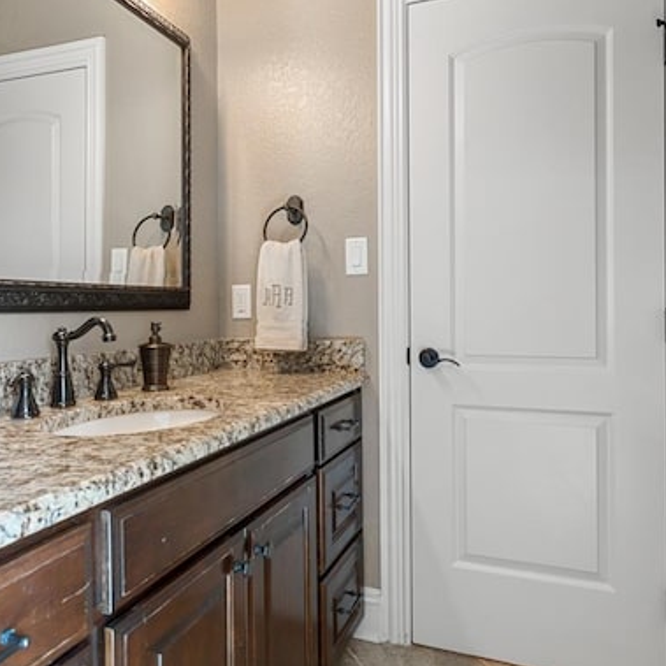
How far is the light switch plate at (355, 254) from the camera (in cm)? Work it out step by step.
Edges: (356, 236), (357, 276)
Real span ~ 13.3 cm
Span in pixels = sqrt((357 - 356)**2 + (276 - 236)**2) = 40 px
Focal length ~ 550 px
Distance from the camera = focal length * real span / span in pixels = 550 * 13.3 / 40 = 182.9 cm
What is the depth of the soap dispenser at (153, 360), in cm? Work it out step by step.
Edges: (155, 321), (155, 391)
Real span ~ 19.5 cm
Span in pixels = 391 - 321 = 70 px
Distance from the camera = focal length * real span / span in pixels = 550 * 19.5 / 70 = 153.2 cm
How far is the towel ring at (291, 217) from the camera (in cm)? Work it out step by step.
Edges: (299, 195), (299, 240)
Real span ~ 15.4 cm
Span in pixels = 240 - 195 = 45 px
Distance from the camera = focal length * real span / span in pixels = 550 * 15.4 / 45 = 188.2 cm
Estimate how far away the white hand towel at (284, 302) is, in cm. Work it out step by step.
Edges: (281, 241), (280, 351)
Real span ~ 36.3 cm
Span in pixels = sqrt((281 - 280)**2 + (351 - 241)**2) = 110 px
Distance from the camera = focal length * real span / span in pixels = 550 * 36.3 / 110 = 181.5 cm
